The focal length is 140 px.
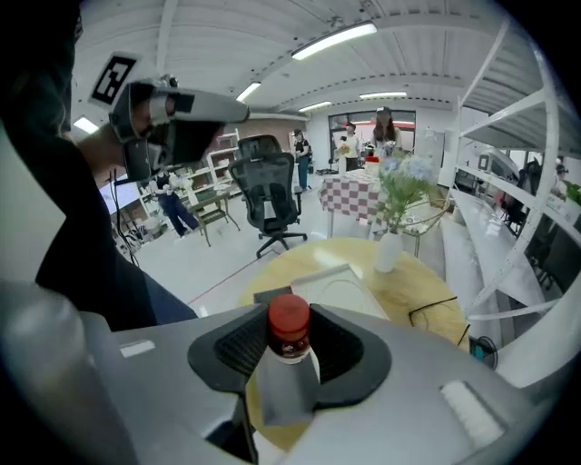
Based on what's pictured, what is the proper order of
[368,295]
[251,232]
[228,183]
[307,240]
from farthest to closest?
[228,183], [251,232], [307,240], [368,295]

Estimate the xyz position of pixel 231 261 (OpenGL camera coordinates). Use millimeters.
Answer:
(-726, -292, -1606)

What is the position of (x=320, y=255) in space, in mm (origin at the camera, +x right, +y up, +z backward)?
(101, -61, -453)

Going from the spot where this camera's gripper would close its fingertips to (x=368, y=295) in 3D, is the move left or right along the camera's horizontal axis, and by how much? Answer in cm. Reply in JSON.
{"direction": "right", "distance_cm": 15.5}

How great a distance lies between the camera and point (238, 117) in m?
0.119

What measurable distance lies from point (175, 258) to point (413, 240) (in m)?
3.469

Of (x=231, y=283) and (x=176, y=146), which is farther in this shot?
(x=231, y=283)

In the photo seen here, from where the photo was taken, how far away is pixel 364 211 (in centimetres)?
114.5

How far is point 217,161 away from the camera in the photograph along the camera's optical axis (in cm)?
360.2

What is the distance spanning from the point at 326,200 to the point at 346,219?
2.890 ft

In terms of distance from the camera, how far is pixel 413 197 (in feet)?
0.793

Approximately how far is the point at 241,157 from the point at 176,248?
2123 mm

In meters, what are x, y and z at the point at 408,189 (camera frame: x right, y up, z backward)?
(0.258, 0.105, -0.237)

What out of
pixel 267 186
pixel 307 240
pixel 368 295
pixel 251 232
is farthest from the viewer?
pixel 251 232

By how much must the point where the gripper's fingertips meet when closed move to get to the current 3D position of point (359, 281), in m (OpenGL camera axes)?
(0.150, -0.040, -0.154)

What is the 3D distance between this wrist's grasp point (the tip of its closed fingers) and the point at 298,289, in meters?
0.175

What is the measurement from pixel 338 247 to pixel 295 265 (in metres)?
0.169

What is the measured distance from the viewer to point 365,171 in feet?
4.398

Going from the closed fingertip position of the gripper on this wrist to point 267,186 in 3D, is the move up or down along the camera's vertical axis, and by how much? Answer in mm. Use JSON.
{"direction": "up", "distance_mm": 486}

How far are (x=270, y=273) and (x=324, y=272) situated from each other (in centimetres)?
19.2

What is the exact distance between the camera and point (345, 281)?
0.270 metres

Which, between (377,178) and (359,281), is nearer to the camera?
(359,281)

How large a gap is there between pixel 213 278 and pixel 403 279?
1634 mm

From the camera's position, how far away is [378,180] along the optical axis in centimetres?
107.3

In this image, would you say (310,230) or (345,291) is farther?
(310,230)

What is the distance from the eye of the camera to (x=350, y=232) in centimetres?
179.7

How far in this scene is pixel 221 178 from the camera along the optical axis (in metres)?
3.802
